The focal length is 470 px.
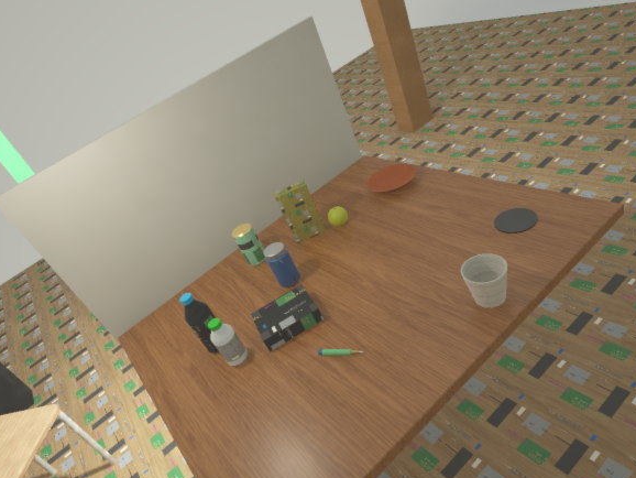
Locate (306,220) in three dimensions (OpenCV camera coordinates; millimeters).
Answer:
(-35, -55, 1416)

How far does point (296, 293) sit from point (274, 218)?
52.6 centimetres

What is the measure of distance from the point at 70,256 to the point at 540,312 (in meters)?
1.857

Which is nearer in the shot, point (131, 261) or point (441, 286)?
point (441, 286)

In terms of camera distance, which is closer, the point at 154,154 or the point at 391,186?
the point at 154,154

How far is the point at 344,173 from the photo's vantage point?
67.46 inches

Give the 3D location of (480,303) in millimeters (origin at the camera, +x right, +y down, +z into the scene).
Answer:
(338, 135, 983)

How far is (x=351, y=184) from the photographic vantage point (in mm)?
1628

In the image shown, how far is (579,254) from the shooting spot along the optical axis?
1.021 m

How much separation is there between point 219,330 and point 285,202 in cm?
45.8

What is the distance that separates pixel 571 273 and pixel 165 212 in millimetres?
1810

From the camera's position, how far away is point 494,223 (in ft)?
3.880

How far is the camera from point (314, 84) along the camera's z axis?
1.608 metres

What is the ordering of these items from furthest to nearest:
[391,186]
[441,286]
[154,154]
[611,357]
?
[611,357] > [391,186] > [154,154] > [441,286]

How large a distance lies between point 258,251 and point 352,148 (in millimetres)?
614

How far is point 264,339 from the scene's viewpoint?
1.092m

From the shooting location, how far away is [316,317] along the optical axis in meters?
1.122

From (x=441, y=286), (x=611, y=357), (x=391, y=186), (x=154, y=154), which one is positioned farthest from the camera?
(x=611, y=357)

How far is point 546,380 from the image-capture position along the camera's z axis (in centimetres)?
180.7

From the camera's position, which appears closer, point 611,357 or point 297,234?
point 297,234

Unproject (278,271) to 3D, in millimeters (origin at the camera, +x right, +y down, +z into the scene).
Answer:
(-105, 87, 1251)

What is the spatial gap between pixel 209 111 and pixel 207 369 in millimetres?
764

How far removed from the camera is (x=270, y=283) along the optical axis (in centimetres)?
133.6
